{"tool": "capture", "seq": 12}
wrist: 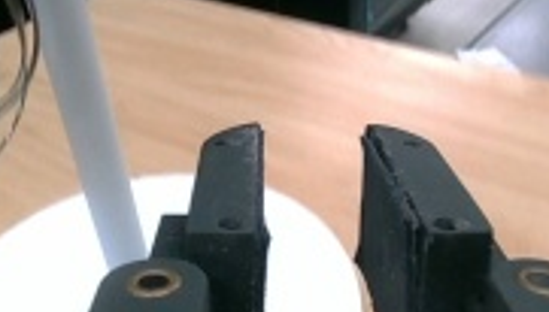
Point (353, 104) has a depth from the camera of 47 centimeters.
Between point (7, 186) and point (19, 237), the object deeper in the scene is point (7, 186).
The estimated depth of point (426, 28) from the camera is 205 centimeters.
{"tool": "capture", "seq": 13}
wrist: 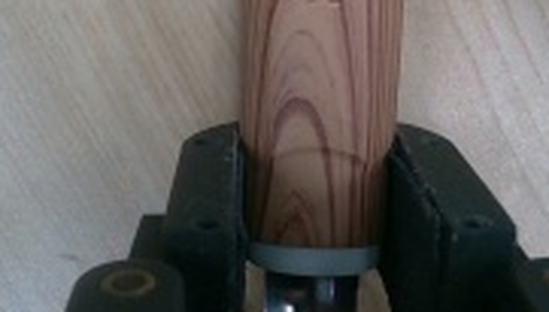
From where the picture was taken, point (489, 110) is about 11 centimeters away.
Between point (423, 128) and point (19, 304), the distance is 7 centimeters.
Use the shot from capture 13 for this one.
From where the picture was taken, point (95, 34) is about 10 centimeters away.
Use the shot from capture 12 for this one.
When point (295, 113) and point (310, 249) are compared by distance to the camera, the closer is point (310, 249).
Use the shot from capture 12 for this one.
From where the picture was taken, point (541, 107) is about 45 centimeters away.
